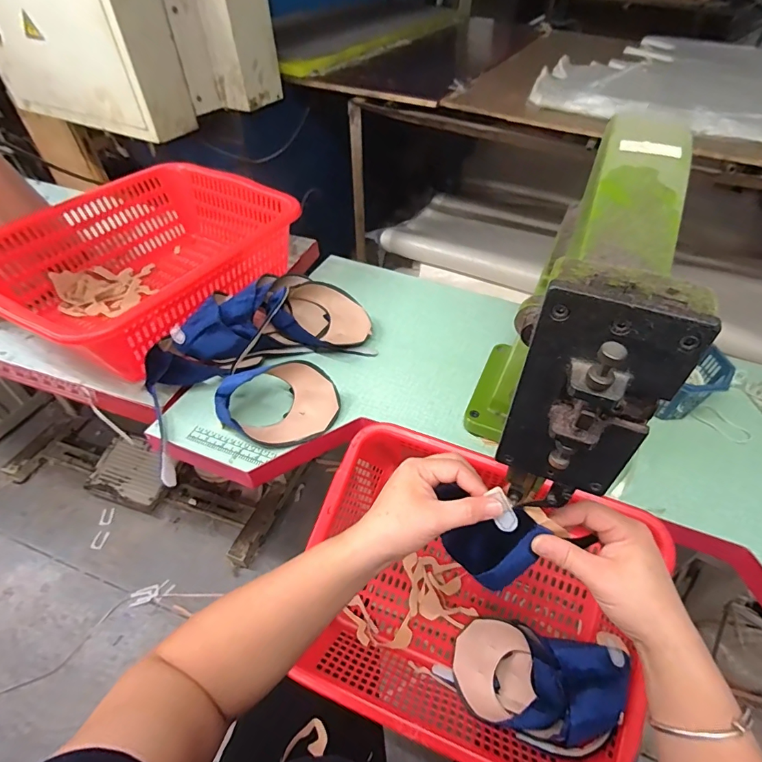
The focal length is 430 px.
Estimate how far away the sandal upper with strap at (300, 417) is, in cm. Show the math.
Endpoints: (214, 404), (340, 404)
Actual size ≈ 16.6 cm
Size in pixels = 340 − 214 = 126 px
Distance from the camera = focal length × actual size ÷ size in pixels = 430 × 16.6 ÷ 126 = 56.7 cm
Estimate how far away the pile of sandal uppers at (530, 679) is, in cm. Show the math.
Endpoints: (451, 667), (625, 709)
Actual size ≈ 21.8 cm
Size in pixels = √((625 − 451)² + (709 − 667)²) = 179 px
Distance from the camera = focal length × actual size ÷ size in pixels = 430 × 21.8 ÷ 179 = 52.4 cm
